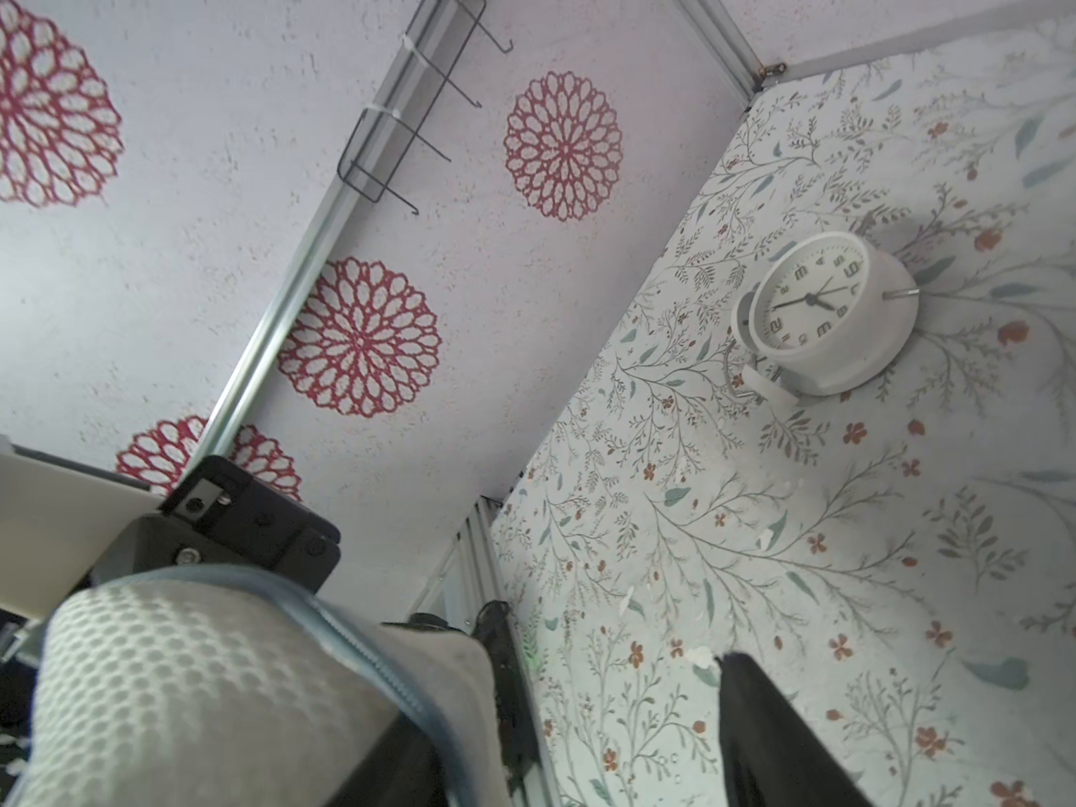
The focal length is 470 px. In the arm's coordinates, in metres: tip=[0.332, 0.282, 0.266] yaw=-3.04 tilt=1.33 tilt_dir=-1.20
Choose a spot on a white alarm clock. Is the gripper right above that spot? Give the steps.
White alarm clock: pixel (823, 318)
Where the gripper would land: (991, 801)
Error right in the image: about 0.034 m, after correcting for the viewing angle (in raw pixels, the point is left of the landing spot)
Error up in the image: about 0.264 m
Image right, in the arm's axes = (cos(yaw), sin(yaw)) = (cos(-3.04), sin(-3.04)) = (-0.995, -0.101)
Image up, in the arm's axes = (-sin(yaw), cos(yaw)) = (0.101, -0.995)
Move = error right * image right + error up * image up = 0.034 * (-0.995, -0.101) + 0.264 * (0.101, -0.995) = (-0.007, -0.266) m
New position = tip + move = (0.332, 0.282) + (-0.007, -0.266) = (0.325, 0.016) m
Length of the move = sqrt((-0.007)^2 + (-0.266)^2) = 0.266 m
Lined up (within 0.02 m)? 0.266 >= 0.02, so no
